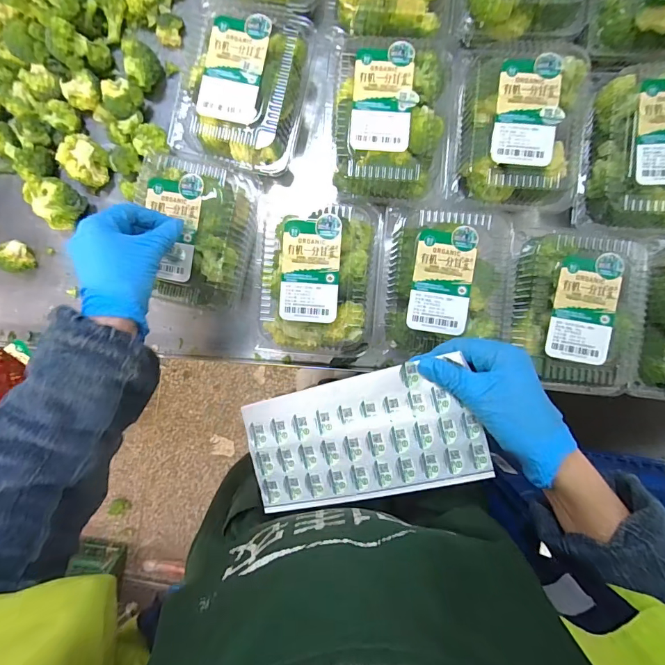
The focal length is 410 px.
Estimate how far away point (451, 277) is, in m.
0.423
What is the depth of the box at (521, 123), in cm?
45.2
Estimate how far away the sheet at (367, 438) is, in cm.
37.0
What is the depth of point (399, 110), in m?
0.419
